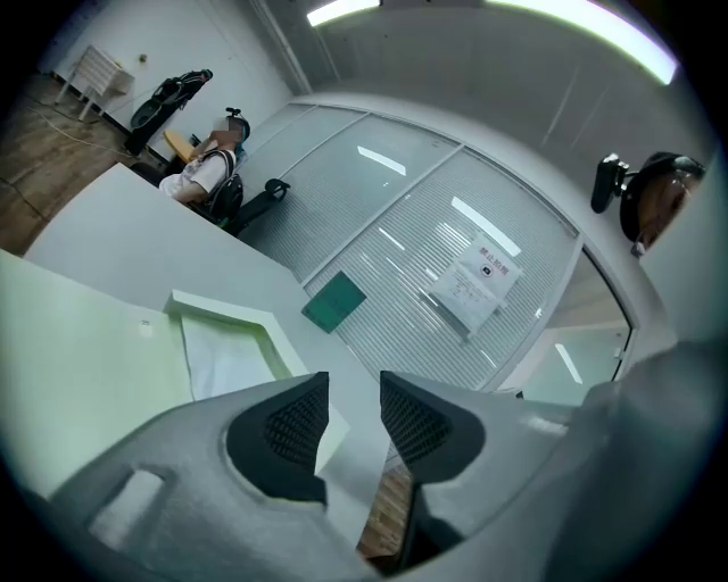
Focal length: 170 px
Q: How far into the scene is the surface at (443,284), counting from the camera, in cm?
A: 85.8 cm.
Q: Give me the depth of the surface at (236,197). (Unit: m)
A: 0.922 m.
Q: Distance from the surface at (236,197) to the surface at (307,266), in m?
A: 0.699 m.
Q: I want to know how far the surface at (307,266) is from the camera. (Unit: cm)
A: 109.5 cm.
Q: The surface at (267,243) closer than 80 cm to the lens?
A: No.
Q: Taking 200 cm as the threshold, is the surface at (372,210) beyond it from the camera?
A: No.
